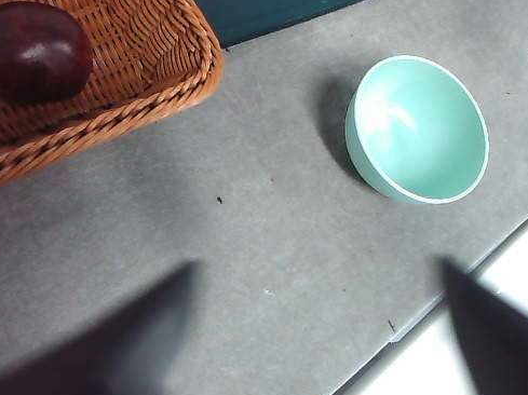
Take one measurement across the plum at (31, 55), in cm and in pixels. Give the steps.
True size ≈ 5.7 cm
Endpoints: (31, 1), (31, 104)
Size in pixels = 104 − 1 = 103 px
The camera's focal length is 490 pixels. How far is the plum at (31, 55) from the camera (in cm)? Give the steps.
Depth = focal length × true size ÷ size in pixels = 490 × 5.7 ÷ 103 = 27.1 cm
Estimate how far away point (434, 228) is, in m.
0.414
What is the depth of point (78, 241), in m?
0.301
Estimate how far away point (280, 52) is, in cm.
40.8
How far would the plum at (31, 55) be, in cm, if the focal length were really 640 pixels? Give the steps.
Depth = focal length × true size ÷ size in pixels = 640 × 5.7 ÷ 103 = 35.4 cm
